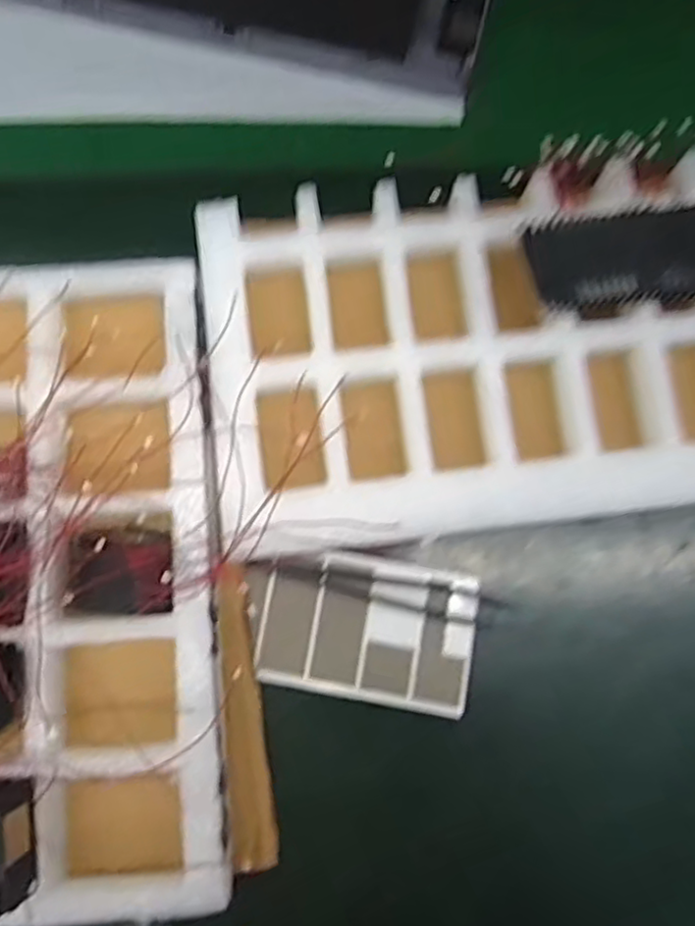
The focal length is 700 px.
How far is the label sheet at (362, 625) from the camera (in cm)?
29.6
